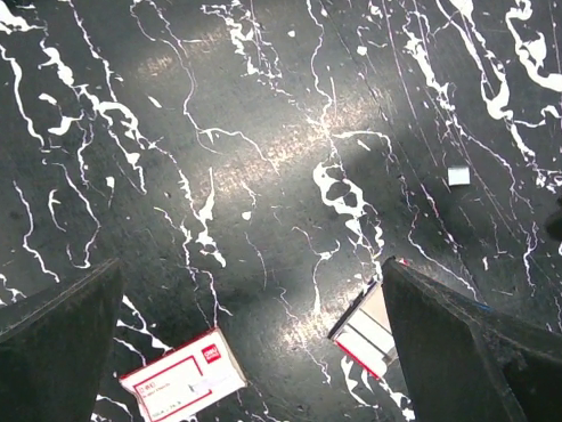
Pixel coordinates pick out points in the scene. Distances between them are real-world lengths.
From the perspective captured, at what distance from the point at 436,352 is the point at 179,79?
0.244m

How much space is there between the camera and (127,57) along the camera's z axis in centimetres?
29.0

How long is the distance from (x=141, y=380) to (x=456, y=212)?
231 mm

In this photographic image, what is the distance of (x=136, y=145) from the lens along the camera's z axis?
0.942ft

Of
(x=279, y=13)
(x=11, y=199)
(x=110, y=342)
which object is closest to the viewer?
(x=110, y=342)

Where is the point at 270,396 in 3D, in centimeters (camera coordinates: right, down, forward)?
(-0.7, 12.0, 28.5)

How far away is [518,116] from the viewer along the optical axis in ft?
1.034

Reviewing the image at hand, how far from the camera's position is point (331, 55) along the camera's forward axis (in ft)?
0.998

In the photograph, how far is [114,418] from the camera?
27.4 cm

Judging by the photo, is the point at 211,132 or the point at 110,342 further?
the point at 211,132

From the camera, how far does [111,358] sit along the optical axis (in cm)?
27.6

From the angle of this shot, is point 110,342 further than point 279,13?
No

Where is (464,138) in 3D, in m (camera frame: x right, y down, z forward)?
(0.125, -0.049, 0.310)

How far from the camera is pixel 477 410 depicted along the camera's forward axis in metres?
0.090

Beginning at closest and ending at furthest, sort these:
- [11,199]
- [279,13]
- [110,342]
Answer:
[110,342] → [11,199] → [279,13]

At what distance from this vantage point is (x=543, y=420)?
0.070 metres

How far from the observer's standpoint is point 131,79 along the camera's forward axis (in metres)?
0.289

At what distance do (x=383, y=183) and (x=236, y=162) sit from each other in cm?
9.9

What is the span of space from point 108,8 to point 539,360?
0.312m

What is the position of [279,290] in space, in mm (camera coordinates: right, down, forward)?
(-1, 52, 291)

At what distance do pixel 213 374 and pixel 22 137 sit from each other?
0.639 feet
